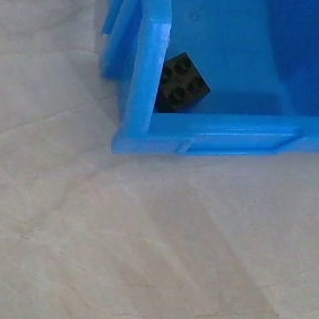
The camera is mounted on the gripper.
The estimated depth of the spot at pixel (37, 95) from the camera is 28.4 cm.
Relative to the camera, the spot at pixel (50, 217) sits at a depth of 26.5 cm.
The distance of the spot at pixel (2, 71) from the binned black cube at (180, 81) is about 11.5 cm.
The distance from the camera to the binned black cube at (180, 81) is 29.4 cm.
